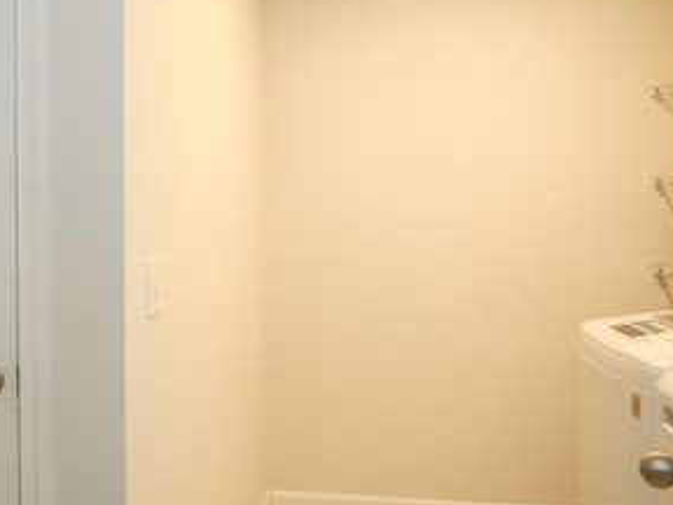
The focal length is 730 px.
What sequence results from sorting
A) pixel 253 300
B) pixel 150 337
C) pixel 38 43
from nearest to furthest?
pixel 38 43 < pixel 150 337 < pixel 253 300

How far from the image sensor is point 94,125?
1352mm

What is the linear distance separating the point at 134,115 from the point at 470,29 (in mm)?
2167

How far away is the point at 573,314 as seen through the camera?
3.36m

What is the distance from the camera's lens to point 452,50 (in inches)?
128

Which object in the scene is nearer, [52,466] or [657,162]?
[52,466]

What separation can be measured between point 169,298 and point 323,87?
5.78ft

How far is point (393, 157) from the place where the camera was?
3287 millimetres

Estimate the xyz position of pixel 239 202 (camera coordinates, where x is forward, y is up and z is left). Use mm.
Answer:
(2709, 187, 367)

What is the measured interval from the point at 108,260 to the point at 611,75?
101 inches

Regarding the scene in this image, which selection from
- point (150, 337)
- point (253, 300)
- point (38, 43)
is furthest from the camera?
point (253, 300)

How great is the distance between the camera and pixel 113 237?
137cm

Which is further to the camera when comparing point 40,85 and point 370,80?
point 370,80

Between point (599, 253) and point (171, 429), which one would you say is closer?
point (171, 429)

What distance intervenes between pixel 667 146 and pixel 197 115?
212cm

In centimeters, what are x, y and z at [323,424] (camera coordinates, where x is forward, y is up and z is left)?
(336, -74, 8)

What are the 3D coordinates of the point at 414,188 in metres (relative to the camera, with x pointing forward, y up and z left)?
(3.30, 0.28, -0.31)

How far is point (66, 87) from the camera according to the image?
135cm

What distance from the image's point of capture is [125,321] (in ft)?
4.58

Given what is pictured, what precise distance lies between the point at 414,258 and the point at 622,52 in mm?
1181

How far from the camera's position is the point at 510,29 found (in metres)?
3.26

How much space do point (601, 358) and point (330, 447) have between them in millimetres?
1573

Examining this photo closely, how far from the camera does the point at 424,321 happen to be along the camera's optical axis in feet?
11.0
